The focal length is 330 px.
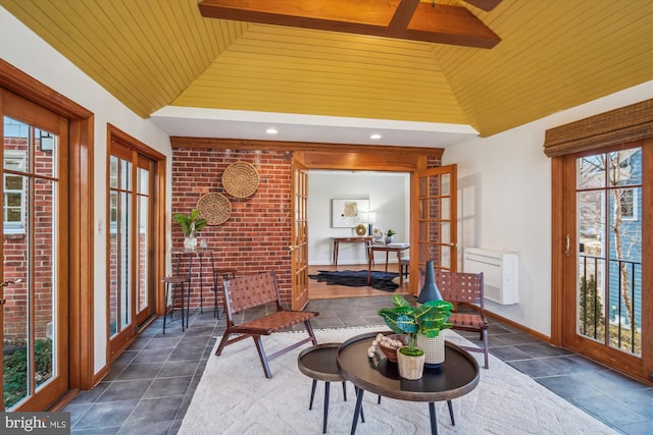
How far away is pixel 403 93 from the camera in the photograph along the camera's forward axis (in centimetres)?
377

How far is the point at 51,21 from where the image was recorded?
1.89 metres

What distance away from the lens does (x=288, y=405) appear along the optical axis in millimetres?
2238

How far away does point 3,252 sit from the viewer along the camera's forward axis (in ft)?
6.05

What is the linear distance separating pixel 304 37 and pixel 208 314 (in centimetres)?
354

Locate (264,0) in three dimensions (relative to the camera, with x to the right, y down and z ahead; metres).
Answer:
(-0.45, -1.57, 2.39)

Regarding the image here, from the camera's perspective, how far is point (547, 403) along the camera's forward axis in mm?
2266

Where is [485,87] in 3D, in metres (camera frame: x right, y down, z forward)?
(1.70, -1.40, 3.55)

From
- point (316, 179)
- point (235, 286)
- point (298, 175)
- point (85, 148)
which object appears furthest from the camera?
point (316, 179)

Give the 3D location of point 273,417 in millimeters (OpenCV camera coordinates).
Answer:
(-336, 1280, 2119)

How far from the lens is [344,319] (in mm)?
4211

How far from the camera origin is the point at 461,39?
9.07 ft

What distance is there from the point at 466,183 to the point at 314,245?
4739 millimetres

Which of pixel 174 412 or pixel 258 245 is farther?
pixel 258 245

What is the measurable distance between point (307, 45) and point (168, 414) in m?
3.26

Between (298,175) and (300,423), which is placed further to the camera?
(298,175)

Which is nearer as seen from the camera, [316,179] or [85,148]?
[85,148]

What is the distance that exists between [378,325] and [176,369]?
87.0 inches

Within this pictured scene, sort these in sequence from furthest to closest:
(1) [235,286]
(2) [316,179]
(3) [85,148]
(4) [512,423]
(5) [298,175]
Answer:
(2) [316,179] → (5) [298,175] → (1) [235,286] → (3) [85,148] → (4) [512,423]

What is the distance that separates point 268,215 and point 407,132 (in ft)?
7.42

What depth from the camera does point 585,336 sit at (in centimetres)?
317

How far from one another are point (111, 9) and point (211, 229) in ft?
10.0

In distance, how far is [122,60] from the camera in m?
2.52
